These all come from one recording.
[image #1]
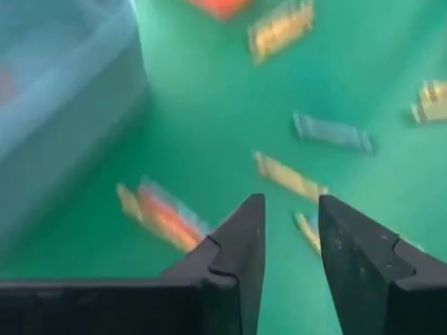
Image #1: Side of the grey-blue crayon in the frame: right.
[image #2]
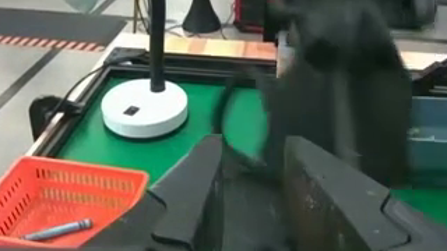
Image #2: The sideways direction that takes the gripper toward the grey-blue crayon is left.
